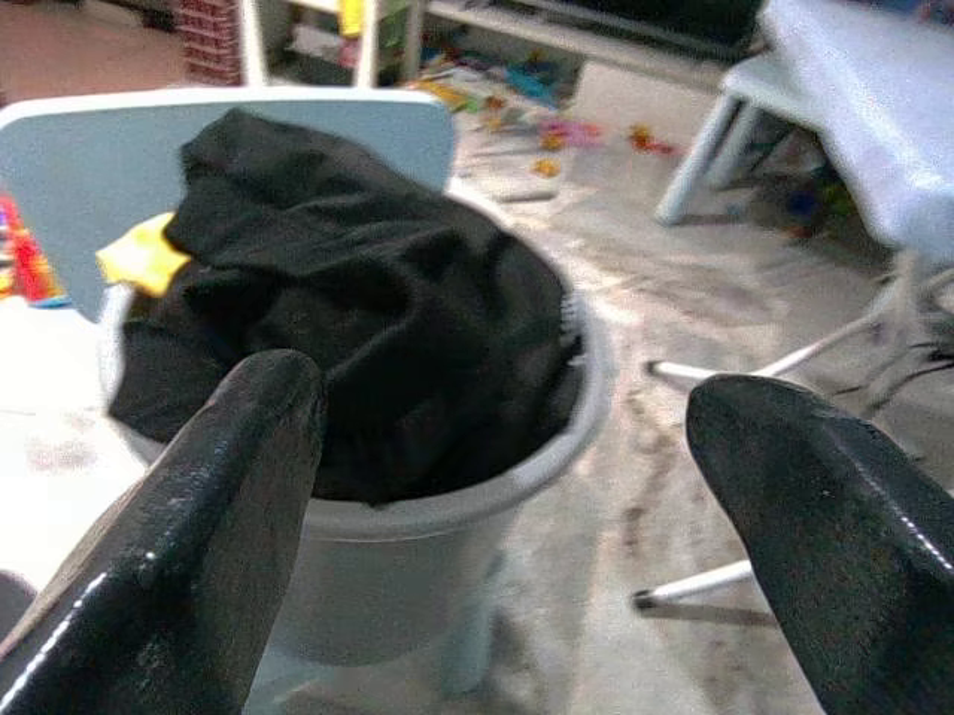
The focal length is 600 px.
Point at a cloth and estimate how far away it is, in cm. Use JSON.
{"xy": [140, 259], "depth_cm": 35.4}
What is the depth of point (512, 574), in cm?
89.4
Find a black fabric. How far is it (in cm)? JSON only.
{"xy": [333, 259], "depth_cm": 27.5}
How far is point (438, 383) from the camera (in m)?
0.272
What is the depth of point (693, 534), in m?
1.007
